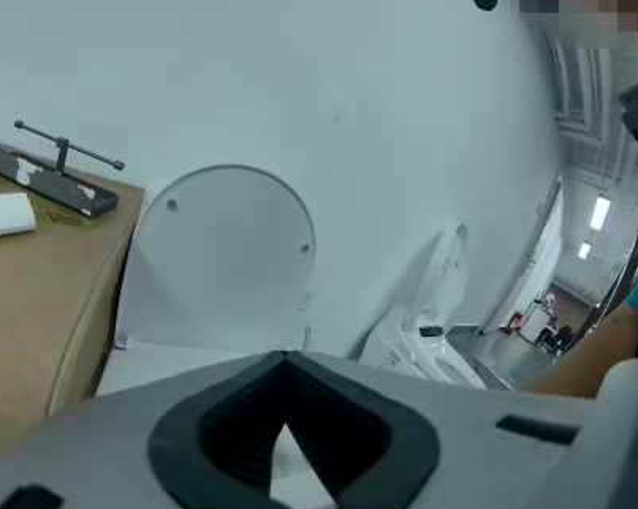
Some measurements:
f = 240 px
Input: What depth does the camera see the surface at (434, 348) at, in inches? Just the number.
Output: 41.4
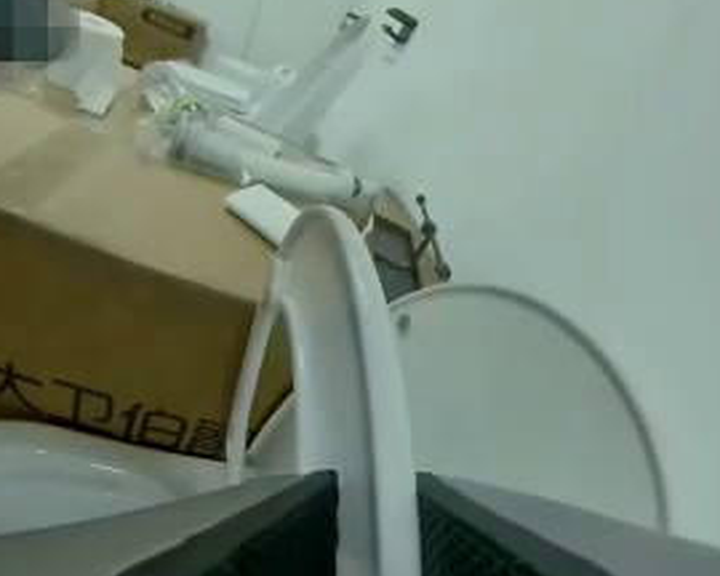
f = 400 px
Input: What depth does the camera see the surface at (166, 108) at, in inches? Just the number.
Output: 22.5
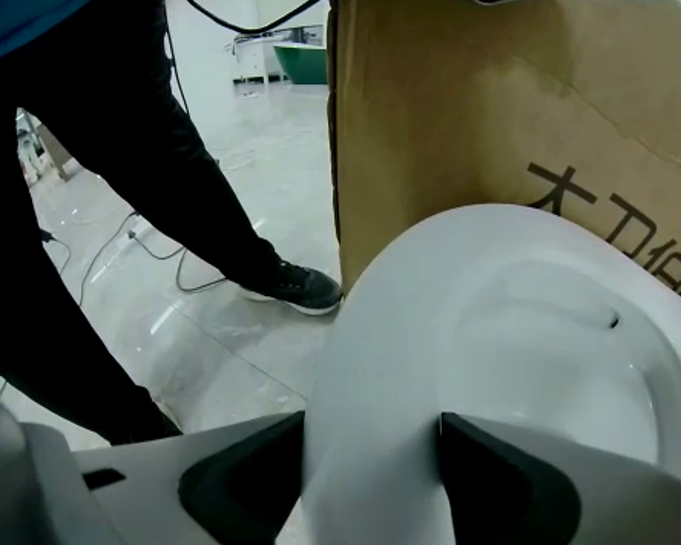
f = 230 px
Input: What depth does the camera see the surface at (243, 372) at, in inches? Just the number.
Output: 20.3
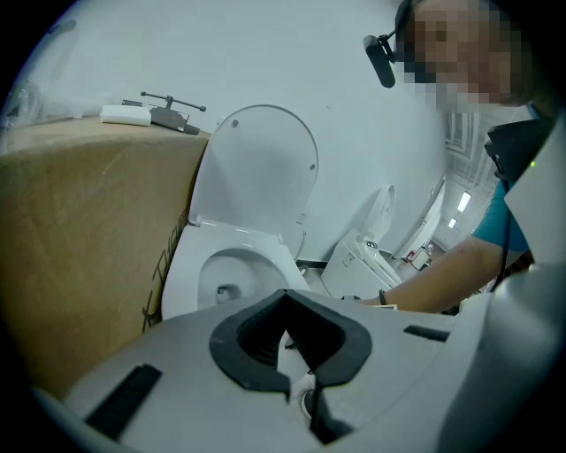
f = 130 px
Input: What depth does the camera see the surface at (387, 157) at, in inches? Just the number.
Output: 32.7
